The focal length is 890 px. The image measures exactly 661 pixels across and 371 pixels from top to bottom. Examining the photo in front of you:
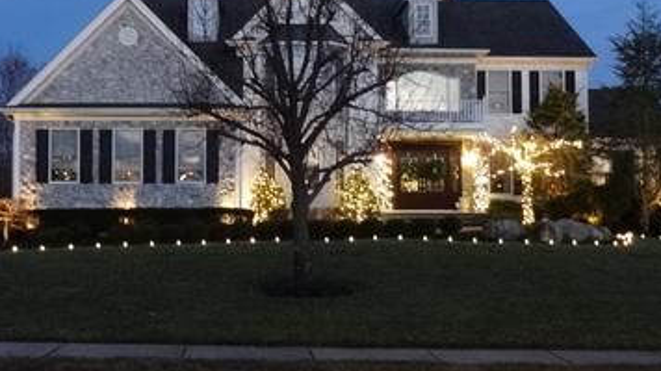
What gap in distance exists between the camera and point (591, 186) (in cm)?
2900

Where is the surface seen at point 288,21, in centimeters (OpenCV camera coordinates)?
(-68, -266, 1434)

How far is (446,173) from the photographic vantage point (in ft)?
102

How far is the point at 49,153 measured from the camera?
27.7 meters

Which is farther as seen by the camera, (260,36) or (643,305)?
(260,36)

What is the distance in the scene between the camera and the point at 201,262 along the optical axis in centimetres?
1686

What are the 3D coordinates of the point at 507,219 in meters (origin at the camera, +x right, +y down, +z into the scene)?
(4.69, 0.91, 23.85)

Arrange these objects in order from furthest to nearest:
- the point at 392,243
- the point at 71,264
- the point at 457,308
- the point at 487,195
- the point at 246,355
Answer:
the point at 487,195
the point at 392,243
the point at 71,264
the point at 457,308
the point at 246,355

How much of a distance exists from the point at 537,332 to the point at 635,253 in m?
8.90

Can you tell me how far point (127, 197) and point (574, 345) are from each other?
18776 mm

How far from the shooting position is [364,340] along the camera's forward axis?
11600 mm

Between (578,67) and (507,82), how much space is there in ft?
8.96

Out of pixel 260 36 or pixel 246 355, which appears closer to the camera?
pixel 246 355

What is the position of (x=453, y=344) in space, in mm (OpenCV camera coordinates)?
(1601, 2067, 11648)

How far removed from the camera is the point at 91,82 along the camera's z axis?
91.1 ft

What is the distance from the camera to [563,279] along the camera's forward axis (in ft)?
52.9

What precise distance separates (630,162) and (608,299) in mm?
17104

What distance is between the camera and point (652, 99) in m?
32.9

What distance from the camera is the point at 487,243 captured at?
20.5 m

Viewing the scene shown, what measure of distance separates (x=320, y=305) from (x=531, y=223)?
13.6 meters

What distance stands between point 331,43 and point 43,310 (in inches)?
289

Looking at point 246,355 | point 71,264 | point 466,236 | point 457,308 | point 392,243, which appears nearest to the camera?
point 246,355

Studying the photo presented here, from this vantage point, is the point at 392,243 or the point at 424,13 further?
the point at 424,13
